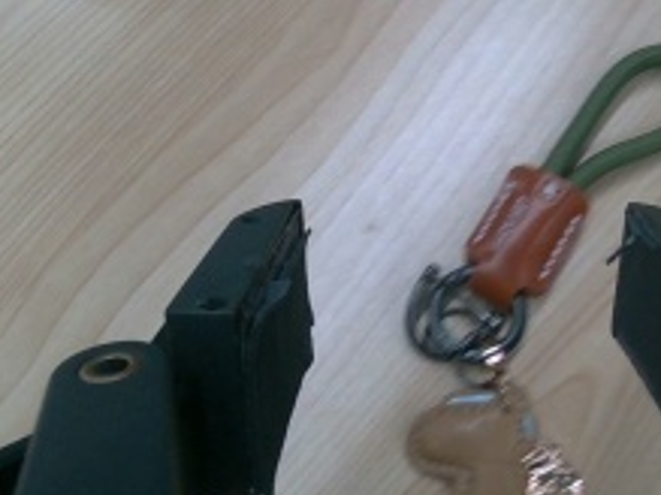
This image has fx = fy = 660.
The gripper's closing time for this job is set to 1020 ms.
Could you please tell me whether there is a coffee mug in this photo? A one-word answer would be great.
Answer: No
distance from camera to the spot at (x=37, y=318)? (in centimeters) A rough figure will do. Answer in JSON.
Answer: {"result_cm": 20}
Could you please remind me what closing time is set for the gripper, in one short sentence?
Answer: The gripper's closing time is set to 1020 ms.
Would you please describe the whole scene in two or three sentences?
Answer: A keychain with a green cord loop, a reddish-brown leather piece with pale stitching, dark metal rings and a tan charm lies on a light wood-grain surface. Dark gripper jaws reach in from the left and right sides of the view. The picture is slightly blurry, with a pale sheen across the wood.
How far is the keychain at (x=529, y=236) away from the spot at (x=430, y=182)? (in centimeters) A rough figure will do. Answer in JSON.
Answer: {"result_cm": 4}
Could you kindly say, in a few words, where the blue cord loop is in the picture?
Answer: The cord is green, at upper right.
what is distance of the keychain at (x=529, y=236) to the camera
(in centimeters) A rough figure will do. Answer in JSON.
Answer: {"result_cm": 18}
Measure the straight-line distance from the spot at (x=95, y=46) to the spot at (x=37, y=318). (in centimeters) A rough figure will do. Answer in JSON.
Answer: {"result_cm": 9}
